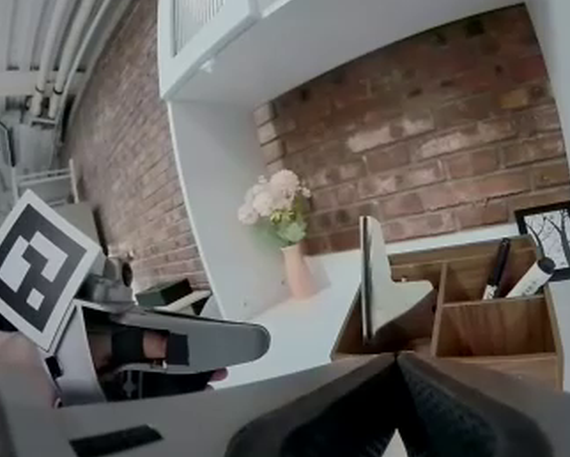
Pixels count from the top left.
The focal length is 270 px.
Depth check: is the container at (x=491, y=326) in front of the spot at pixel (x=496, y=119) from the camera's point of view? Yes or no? yes
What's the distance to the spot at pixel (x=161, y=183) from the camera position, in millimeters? It's 1353 mm away.
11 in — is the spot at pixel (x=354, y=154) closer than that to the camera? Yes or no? no
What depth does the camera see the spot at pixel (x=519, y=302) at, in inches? I'd say 6.1 in.
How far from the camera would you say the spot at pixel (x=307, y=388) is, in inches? It's 3.1 in away.
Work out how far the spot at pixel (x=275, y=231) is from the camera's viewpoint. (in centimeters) 63.6 cm.
